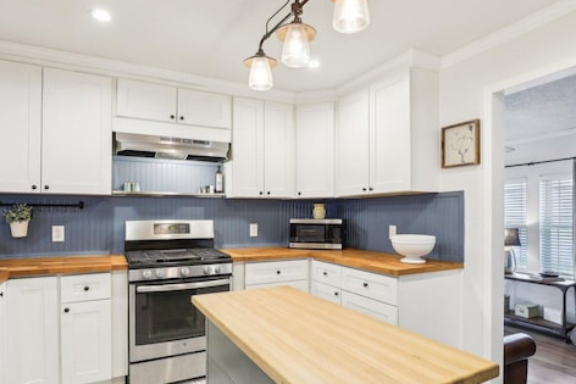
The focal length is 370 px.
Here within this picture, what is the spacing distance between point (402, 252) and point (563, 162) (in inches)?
145

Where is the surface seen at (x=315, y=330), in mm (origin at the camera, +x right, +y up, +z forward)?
(94, -472, 1208)

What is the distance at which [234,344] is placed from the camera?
50.5 inches

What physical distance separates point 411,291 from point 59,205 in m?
2.81

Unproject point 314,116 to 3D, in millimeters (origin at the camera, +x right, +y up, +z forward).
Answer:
(262, 732, 3641)

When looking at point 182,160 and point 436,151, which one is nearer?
point 436,151

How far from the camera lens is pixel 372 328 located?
124 cm

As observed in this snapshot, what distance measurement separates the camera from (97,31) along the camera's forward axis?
8.11 feet

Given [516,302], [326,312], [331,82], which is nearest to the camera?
[326,312]

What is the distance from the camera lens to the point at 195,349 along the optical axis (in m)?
2.78

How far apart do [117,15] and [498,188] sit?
266 centimetres

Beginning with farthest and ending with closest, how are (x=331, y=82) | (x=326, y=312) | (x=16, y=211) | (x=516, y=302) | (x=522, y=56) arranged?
1. (x=516, y=302)
2. (x=331, y=82)
3. (x=16, y=211)
4. (x=522, y=56)
5. (x=326, y=312)

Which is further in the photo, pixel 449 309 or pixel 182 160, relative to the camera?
pixel 182 160

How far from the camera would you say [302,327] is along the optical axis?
1.25 meters

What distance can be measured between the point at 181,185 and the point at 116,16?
151 centimetres

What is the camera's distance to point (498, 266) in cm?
245

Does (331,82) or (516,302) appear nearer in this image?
(331,82)

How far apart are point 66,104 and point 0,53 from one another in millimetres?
481

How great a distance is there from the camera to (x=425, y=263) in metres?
2.62

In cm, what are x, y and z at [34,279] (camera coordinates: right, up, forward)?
(-164, -58, 238)

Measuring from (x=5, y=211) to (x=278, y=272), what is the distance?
2.16m

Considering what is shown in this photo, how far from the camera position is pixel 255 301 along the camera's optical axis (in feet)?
5.26

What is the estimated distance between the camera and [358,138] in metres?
3.25
